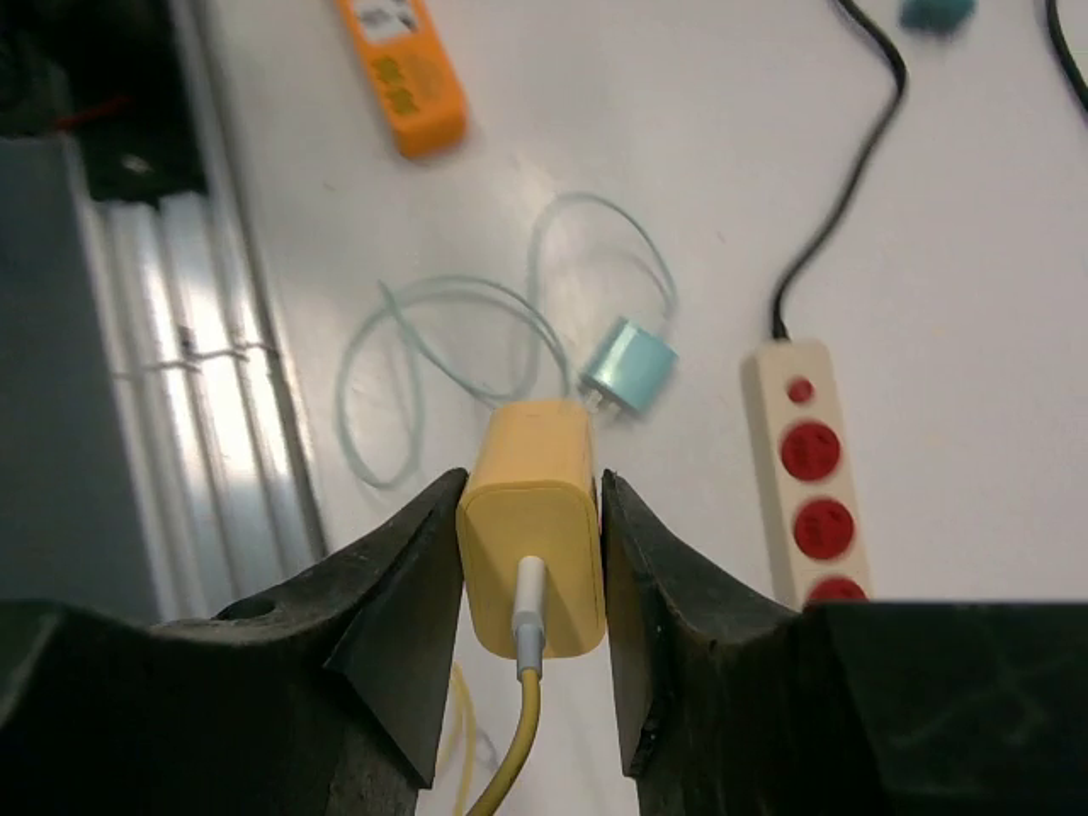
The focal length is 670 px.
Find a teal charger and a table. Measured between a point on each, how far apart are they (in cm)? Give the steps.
Teal charger: pixel (628, 366), depth ≈ 39.4 cm
Table: pixel (951, 204), depth ≈ 44.7 cm
Gap in the image plane ≈ 25.2 cm
Depth gap = 44.7 - 39.4 = 5.3 cm
Distance = sqrt(gap in the image plane^2 + depth gap^2) = sqrt(25.2^2 + 5.3^2) = 25.8 cm
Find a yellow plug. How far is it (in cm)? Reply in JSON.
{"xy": [531, 546], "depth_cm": 12.6}
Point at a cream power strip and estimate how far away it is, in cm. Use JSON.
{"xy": [813, 493], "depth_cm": 38.5}
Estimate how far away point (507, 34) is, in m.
0.450
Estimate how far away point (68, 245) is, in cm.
41.3
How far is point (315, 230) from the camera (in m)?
0.423
